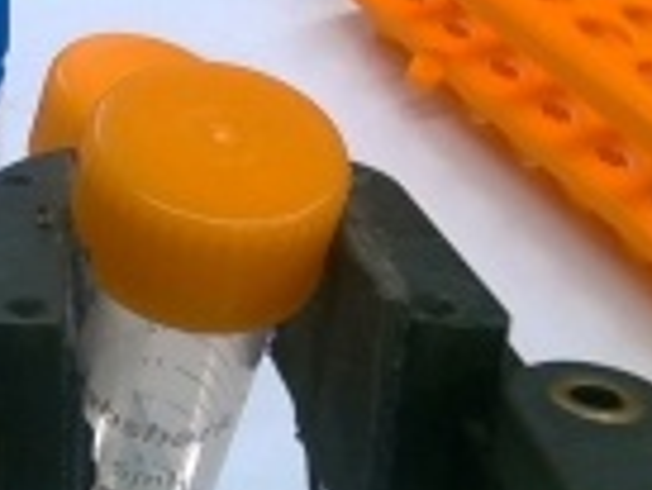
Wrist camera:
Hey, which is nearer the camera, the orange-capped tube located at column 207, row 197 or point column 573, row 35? the orange-capped tube located at column 207, row 197
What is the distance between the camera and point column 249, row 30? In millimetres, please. 360 millimeters
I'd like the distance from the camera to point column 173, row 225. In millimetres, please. 82 millimeters
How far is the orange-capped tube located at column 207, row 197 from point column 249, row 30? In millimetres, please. 286 millimeters
